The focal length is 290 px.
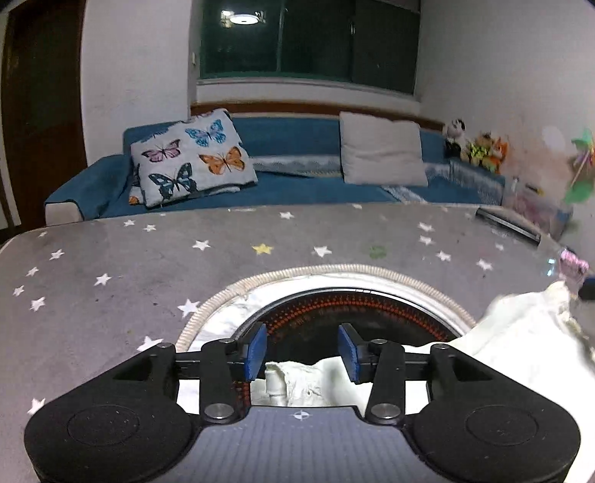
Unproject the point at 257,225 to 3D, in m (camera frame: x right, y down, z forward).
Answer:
(-0.058, -0.023, 0.414)

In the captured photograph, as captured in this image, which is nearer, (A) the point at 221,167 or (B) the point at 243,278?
(B) the point at 243,278

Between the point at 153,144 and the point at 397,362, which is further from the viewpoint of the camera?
the point at 153,144

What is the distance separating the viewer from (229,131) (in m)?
1.460

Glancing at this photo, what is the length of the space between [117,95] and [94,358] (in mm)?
1900

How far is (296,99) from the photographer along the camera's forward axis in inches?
86.67

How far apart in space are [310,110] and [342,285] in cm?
195.9

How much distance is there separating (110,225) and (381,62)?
2.792 m

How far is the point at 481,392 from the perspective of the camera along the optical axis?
0.055 m

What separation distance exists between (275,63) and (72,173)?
6.182 ft

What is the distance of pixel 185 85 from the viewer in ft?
4.986

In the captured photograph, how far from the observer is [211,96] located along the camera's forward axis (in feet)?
6.735

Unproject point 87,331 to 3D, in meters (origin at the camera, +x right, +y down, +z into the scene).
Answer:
(-0.206, 0.083, 0.212)

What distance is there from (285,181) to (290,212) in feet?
3.907

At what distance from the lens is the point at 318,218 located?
1.462 feet

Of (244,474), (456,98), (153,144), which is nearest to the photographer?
(244,474)

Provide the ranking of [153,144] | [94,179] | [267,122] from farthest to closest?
[267,122] > [153,144] > [94,179]

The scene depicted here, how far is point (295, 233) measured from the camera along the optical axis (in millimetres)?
401

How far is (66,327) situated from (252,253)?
0.785 feet

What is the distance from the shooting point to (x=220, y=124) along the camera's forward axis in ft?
4.742

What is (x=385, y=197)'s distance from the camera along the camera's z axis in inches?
60.46

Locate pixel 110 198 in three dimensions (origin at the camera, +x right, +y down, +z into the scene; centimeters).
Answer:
(-98.6, -24.2, 126.1)
